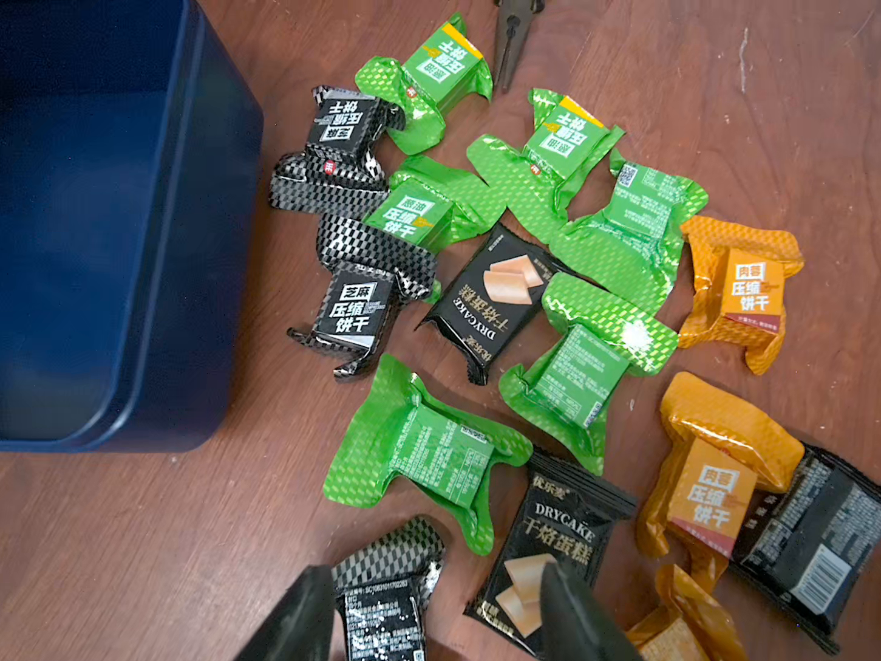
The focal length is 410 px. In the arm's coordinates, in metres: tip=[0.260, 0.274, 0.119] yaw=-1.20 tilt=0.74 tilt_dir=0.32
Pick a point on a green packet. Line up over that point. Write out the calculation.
Green packet: pixel (417, 438)
Going straight down, the gripper lands at: (437, 540)
Offset right in the picture ≈ -0.009 m
Offset up in the picture ≈ 0.042 m
Picture right, in the arm's axes = (cos(yaw), sin(yaw)) = (cos(-1.20), sin(-1.20)) = (0.362, -0.932)
Picture up, in the arm's axes = (-sin(yaw), cos(yaw)) = (0.932, 0.362)
Move = offset right × picture right + offset up × picture up = -0.009 × (0.362, -0.932) + 0.042 × (0.932, 0.362) = (0.036, 0.024) m
New position = tip + move = (0.260, 0.274) + (0.036, 0.024) = (0.296, 0.298) m
Distance to move = √(0.036² + 0.024²) = 0.043 m
Lined up before the move (within 0.02 m)? 0.043 ≥ 0.02, so no
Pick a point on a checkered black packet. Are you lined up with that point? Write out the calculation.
Checkered black packet: pixel (384, 581)
Going straight down, the gripper lands at: (437, 540)
Offset right in the picture ≈ -0.023 m
Offset up in the picture ≈ -0.015 m
Picture right, in the arm's axes = (cos(yaw), sin(yaw)) = (cos(-1.20), sin(-1.20)) = (0.362, -0.932)
Picture up, in the arm's axes = (-sin(yaw), cos(yaw)) = (0.932, 0.362)
Move = offset right × picture right + offset up × picture up = -0.023 × (0.362, -0.932) + (-0.015) × (0.932, 0.362) = (-0.022, 0.016) m
New position = tip + move = (0.260, 0.274) + (-0.022, 0.016) = (0.238, 0.290) m
Distance to move = √((-0.022)² + 0.016²) = 0.027 m
Lined up (within 0.02 m)? 0.027 ≥ 0.02, so no
